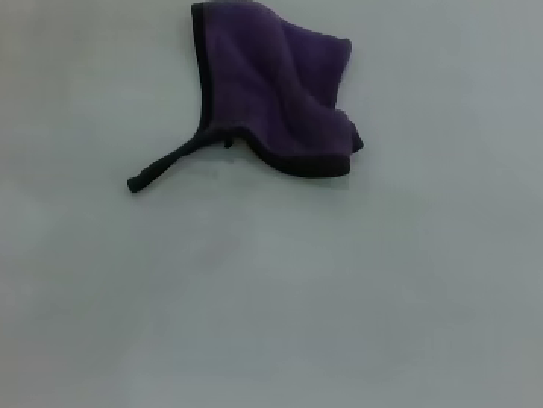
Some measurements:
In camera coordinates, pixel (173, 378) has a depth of 48.6 centimetres.
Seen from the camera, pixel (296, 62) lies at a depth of 58.0 centimetres.
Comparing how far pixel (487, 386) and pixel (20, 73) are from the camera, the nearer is pixel (487, 386).
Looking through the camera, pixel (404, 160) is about 56.4 centimetres away.
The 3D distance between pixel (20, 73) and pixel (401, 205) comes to 25.4 centimetres.
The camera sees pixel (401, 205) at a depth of 54.7 centimetres.
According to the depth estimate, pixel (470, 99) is 58.9 centimetres from the camera.
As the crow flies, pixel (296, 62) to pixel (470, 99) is 11.3 centimetres.
